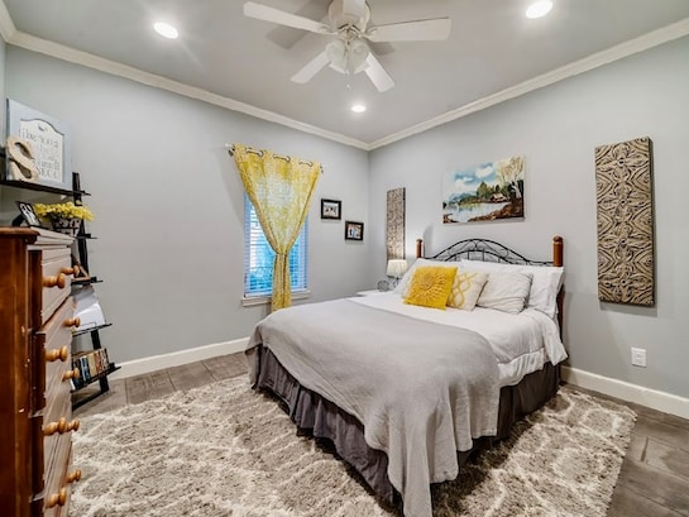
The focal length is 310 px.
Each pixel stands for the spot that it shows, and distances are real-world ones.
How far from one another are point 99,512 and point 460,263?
121 inches

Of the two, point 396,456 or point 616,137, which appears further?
point 616,137

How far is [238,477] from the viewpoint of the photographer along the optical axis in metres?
1.69

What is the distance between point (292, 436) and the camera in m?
2.02

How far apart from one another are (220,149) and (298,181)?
956mm

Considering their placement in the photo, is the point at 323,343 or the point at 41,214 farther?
the point at 41,214

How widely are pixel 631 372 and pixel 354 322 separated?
226 centimetres

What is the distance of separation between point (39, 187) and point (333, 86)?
98.6 inches

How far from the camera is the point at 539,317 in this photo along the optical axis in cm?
231

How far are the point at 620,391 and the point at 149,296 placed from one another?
420cm

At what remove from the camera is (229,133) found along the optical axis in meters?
3.60

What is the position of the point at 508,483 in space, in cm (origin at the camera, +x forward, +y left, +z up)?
(155, -85, -115)

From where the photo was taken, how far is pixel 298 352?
2.08m

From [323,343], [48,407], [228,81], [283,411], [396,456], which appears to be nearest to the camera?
[48,407]

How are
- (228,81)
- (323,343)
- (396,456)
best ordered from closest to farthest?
1. (396,456)
2. (323,343)
3. (228,81)

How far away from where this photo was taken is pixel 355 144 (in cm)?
471

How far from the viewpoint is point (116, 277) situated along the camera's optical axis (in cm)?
298

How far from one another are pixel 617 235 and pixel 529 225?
71 cm

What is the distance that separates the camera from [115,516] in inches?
58.7

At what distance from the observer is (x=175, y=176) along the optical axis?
10.7 feet

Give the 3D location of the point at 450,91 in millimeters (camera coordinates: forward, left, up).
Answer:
(3142, -1102, 1708)

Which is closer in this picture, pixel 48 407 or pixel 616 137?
pixel 48 407

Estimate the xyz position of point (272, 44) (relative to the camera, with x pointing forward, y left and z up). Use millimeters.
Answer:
(2540, 559, 1701)
